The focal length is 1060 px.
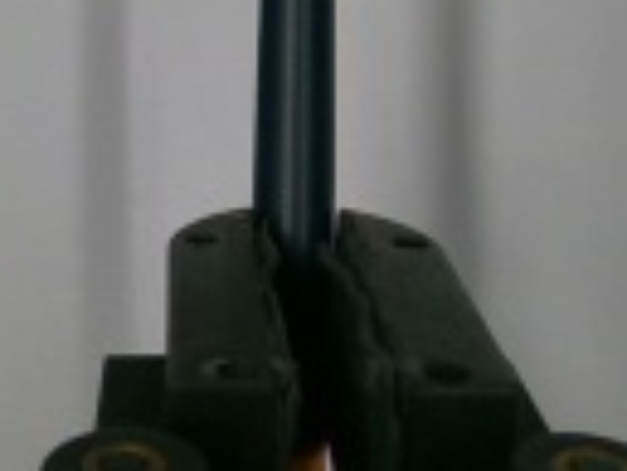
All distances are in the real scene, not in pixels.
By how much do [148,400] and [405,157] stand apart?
0.099 m

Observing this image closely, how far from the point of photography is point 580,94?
0.591 ft

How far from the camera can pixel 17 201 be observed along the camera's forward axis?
0.567ft

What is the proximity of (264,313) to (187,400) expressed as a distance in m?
0.014

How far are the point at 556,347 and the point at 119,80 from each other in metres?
0.084

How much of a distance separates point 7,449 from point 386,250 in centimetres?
9.5

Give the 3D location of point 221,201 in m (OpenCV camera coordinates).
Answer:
(-0.016, -0.006, 0.175)

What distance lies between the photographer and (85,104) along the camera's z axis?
0.175 metres

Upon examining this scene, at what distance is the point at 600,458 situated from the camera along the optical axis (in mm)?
73

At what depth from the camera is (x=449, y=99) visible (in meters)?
0.179

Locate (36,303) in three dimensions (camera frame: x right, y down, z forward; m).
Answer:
(-0.046, 0.011, 0.171)

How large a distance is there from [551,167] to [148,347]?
72mm

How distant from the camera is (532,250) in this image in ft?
0.581

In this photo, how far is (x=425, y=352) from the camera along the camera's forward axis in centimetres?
8.0

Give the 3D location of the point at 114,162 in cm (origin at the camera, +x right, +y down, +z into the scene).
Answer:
(-3.4, -1.2, 17.4)

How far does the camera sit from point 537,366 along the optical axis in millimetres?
175

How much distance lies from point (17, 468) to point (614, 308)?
100 mm

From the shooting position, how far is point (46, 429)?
0.170 m
